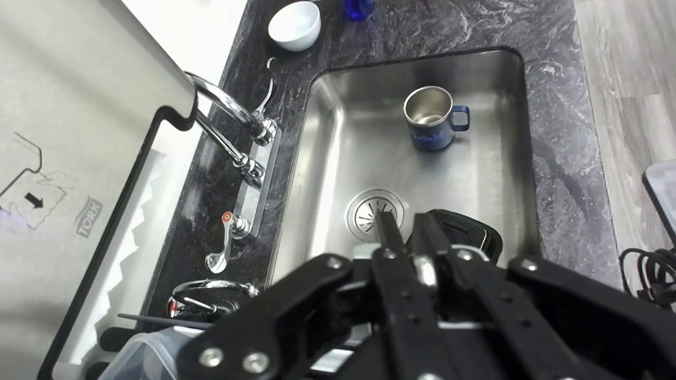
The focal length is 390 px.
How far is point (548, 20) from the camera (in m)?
0.696
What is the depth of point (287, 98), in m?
0.819
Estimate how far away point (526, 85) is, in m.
0.647
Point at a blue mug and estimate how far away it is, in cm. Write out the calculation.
Pixel: (430, 110)
Edges: (430, 86), (446, 146)
Apparent size = √((446 - 430)² + (146 - 86)²) = 62 px
True size ≈ 12.6 cm
Distance = focal length × true size / apparent size = 390 × 12.6 / 62 = 79.3 cm
